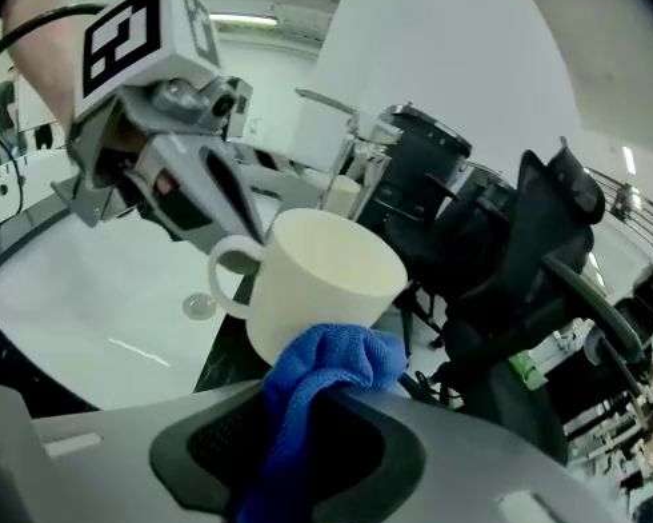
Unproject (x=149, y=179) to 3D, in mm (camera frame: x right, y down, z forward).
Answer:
(-92, -47, 80)

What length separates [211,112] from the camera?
104 millimetres

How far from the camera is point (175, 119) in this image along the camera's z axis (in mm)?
81

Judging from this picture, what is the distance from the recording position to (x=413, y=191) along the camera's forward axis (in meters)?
1.132

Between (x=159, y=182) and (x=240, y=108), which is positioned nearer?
(x=159, y=182)

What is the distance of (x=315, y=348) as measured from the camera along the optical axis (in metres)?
0.088

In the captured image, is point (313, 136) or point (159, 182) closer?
point (159, 182)

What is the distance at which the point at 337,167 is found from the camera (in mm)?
190

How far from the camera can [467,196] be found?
1.332 meters

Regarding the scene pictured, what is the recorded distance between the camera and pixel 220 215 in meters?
0.101

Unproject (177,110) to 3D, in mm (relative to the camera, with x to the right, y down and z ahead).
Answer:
(-76, -86, 78)

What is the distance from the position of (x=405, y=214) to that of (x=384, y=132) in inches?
44.85

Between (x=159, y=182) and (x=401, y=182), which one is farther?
(x=401, y=182)

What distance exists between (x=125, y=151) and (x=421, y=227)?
1332mm

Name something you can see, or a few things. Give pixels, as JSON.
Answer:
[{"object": "cream mug", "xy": [323, 278]}]

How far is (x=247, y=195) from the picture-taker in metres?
0.143

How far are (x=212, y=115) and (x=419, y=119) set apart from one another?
1181 millimetres

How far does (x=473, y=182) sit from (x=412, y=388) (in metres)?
1.446
